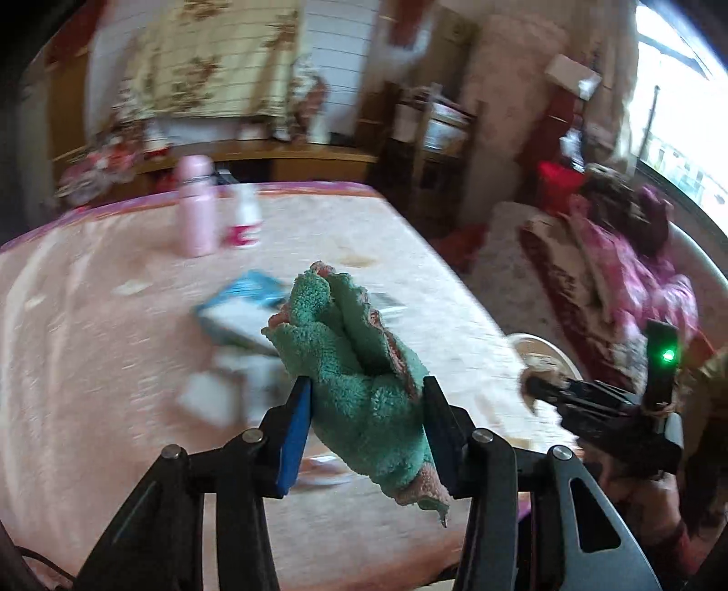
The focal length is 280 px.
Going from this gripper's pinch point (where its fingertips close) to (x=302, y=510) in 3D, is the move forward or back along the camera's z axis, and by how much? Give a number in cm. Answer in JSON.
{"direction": "forward", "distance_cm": 6.7}

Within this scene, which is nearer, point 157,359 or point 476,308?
point 157,359

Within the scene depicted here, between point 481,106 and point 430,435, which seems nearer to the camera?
point 430,435

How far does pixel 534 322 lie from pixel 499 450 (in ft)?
3.052

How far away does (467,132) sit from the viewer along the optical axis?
4.215ft

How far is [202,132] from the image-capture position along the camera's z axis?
1159 mm

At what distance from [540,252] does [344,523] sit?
2.996ft

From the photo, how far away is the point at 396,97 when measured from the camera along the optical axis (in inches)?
53.54

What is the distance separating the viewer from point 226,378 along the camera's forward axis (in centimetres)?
25.8

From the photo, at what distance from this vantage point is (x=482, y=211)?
62.41 inches

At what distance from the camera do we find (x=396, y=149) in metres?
1.426

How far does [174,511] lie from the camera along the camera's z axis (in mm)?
41

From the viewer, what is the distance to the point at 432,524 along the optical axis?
0.204 meters

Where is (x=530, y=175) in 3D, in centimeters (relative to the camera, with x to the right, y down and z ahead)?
(98.9, -80.9, 129.4)

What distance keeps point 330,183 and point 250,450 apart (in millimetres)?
855

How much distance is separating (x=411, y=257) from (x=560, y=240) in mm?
618

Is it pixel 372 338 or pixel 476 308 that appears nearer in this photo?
pixel 372 338

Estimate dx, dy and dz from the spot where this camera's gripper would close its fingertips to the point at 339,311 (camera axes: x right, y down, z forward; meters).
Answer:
(-0.012, -0.035, 0.008)

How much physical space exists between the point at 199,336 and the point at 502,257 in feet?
3.313

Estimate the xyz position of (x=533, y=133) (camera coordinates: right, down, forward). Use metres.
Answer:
(1.021, -1.076, 1.196)

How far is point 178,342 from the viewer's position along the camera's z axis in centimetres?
29.3

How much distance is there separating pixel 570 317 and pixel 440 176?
114.0cm

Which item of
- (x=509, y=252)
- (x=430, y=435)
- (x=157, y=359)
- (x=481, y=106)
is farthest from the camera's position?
(x=481, y=106)

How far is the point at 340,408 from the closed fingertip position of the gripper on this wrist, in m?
0.026

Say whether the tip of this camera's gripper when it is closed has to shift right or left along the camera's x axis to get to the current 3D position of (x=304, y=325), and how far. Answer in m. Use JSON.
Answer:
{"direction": "left", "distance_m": 0.028}

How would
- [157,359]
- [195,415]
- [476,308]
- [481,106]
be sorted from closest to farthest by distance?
[195,415], [157,359], [476,308], [481,106]

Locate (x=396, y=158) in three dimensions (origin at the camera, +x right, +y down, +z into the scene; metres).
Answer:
(0.189, -0.892, 1.445)
